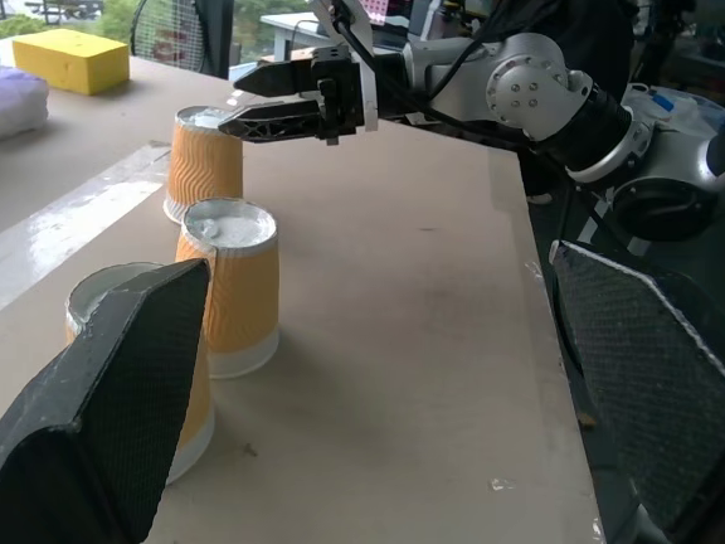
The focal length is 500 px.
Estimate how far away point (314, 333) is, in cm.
32.6
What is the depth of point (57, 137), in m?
0.494
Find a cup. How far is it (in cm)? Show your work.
Position in the image: (229, 232)
Edge pixels: (227, 199), (227, 377)
Size in the image = 377 - 199 = 178 px
Actual size ≈ 10.0 cm
Distance = focal length · actual size / size in the image = 500 · 10.0 / 178 = 28.1 cm
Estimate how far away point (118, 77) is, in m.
0.652
